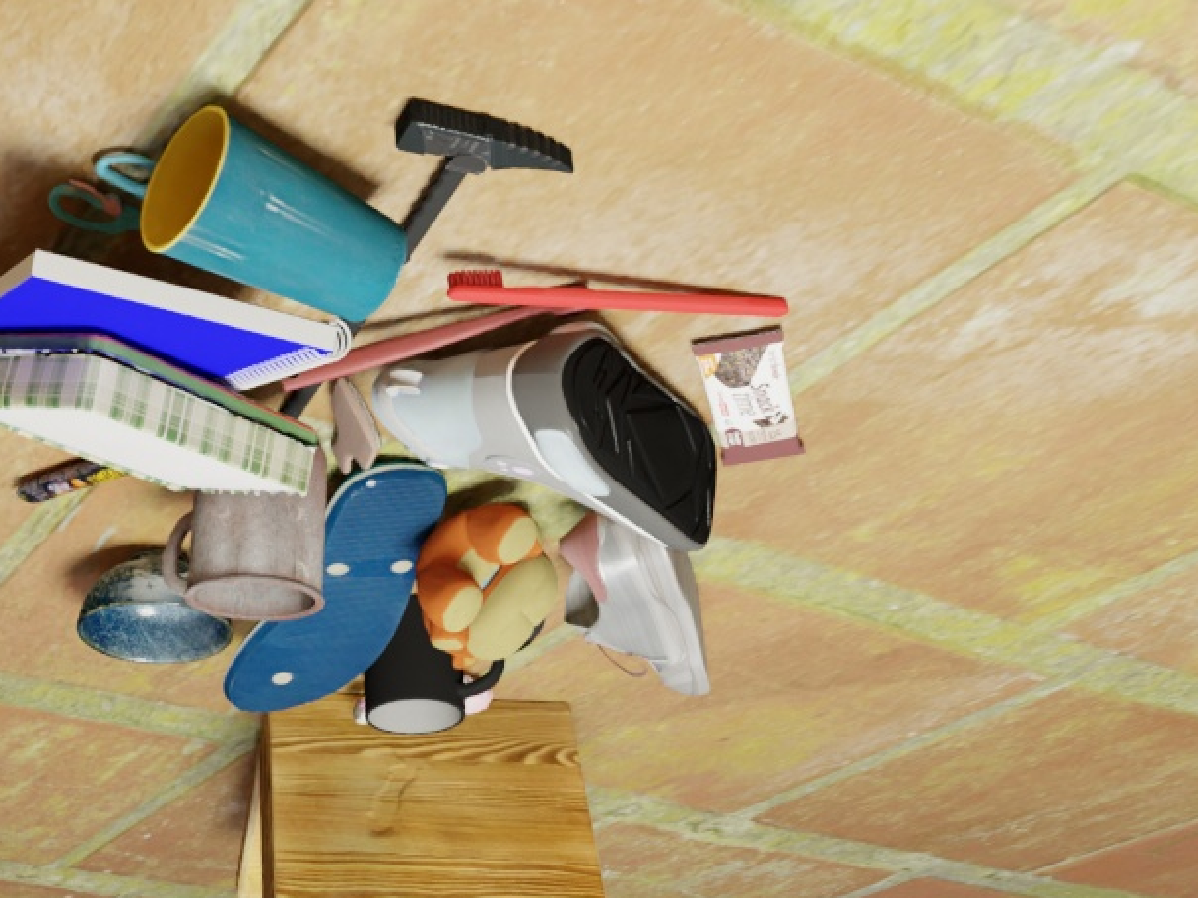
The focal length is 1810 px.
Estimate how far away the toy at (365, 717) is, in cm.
153.7
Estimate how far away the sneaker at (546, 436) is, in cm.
114.2
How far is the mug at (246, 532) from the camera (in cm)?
118.9
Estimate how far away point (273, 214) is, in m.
0.884
